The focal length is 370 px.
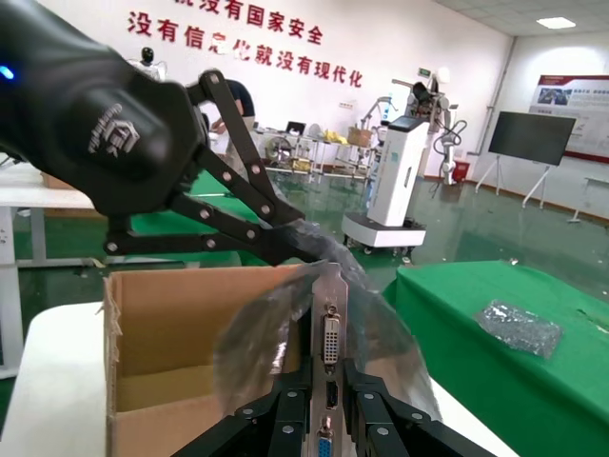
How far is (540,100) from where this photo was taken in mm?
6389

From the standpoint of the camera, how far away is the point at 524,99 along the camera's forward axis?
659.8 cm

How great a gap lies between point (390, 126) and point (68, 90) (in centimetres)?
305.5

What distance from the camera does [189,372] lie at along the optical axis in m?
0.54

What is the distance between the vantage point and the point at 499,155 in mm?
6765

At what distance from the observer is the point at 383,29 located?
5.86 meters

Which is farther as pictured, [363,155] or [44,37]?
[363,155]

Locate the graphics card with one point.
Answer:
(328, 334)

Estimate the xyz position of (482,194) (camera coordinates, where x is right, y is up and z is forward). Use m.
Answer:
(3.230, 0.665, 6.797)

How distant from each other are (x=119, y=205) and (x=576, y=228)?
6652 mm

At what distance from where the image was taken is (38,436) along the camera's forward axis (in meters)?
0.41

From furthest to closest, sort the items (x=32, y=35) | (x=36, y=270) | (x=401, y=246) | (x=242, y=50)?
(x=242, y=50), (x=401, y=246), (x=36, y=270), (x=32, y=35)

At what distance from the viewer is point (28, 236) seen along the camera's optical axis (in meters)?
2.50

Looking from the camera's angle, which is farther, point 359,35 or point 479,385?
point 359,35

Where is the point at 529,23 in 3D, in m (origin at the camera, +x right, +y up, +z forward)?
(3.644, 3.394, 6.022)

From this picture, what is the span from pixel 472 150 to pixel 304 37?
3.89 m

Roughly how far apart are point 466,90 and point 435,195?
2171mm

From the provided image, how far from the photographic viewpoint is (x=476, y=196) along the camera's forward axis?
662.0 centimetres
